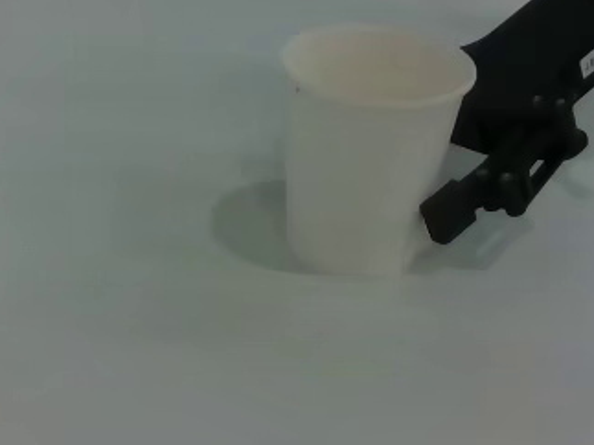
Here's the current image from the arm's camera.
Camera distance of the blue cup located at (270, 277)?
The camera can't see the blue cup from here.
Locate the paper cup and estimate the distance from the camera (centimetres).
(366, 175), 41.4 cm
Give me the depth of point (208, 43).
I'd estimate 62.7 cm.
